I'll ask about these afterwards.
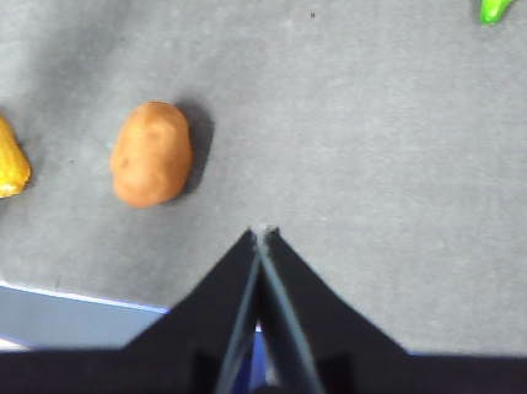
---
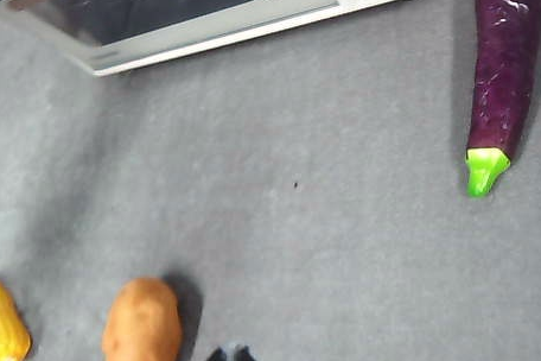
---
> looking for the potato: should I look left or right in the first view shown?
Left.
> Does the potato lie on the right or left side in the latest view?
Left.
